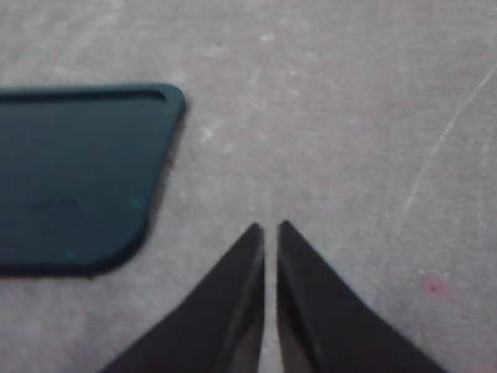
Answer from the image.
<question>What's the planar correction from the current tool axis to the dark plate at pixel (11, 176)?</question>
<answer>left: 0.150 m; down: 0.084 m</answer>
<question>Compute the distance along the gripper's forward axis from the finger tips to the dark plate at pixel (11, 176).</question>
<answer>about 0.187 m</answer>
